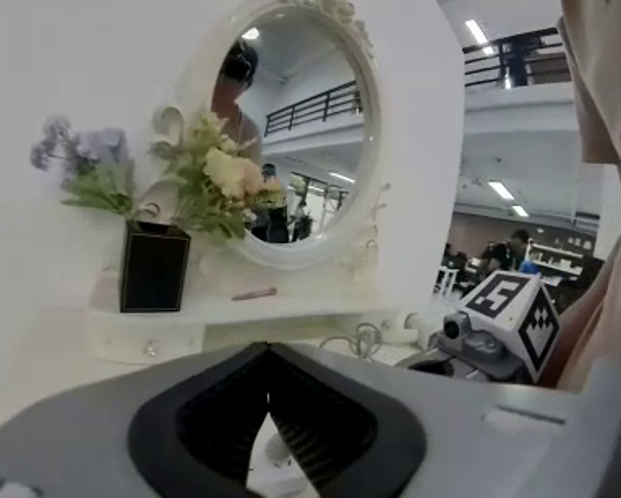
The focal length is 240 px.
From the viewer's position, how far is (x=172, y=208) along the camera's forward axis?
37.0 cm

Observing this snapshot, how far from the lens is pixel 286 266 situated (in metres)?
0.562

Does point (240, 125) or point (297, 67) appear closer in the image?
point (240, 125)

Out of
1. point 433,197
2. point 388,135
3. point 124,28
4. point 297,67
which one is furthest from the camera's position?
point 433,197

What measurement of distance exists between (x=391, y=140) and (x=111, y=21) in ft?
2.537

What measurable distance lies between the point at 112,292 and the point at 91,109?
326 mm

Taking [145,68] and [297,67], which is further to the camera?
[297,67]

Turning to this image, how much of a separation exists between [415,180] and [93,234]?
3.079 ft

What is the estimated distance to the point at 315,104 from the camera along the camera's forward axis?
0.585 meters

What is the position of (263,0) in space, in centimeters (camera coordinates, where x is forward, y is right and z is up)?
(36.8, -7.8, 53.1)

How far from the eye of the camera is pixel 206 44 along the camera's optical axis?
343mm

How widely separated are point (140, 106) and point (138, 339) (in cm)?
40.2

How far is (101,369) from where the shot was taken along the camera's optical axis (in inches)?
10.45

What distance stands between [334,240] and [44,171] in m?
0.624

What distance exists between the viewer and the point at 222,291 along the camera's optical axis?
464mm

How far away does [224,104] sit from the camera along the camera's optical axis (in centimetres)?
41.5

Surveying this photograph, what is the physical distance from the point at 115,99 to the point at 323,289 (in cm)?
63.4

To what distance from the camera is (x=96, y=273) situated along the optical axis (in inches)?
13.13

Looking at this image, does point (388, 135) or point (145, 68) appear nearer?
point (145, 68)

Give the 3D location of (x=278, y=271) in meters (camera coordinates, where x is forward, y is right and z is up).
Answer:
(0.555, -0.073, -0.053)

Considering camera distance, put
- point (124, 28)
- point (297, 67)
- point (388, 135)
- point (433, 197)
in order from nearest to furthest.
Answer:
point (124, 28) → point (297, 67) → point (388, 135) → point (433, 197)

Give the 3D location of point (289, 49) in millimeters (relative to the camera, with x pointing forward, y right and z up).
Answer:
(487, -35, 486)

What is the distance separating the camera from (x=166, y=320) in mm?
311
